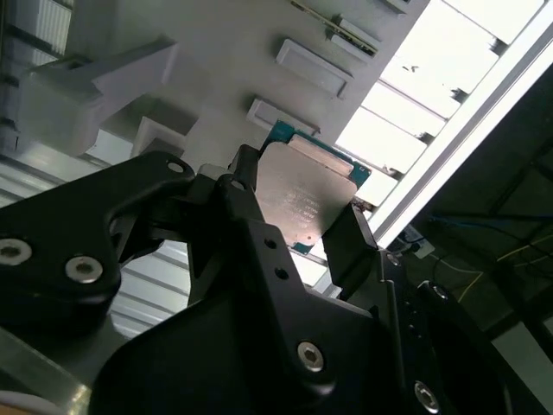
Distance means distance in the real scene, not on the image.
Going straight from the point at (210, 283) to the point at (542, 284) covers 180 cm.
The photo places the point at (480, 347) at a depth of 9 cm.
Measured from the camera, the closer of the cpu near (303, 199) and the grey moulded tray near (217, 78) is the cpu.
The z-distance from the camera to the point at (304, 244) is 16 cm.
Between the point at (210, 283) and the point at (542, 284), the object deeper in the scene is the point at (542, 284).
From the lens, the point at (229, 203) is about 10 cm away.
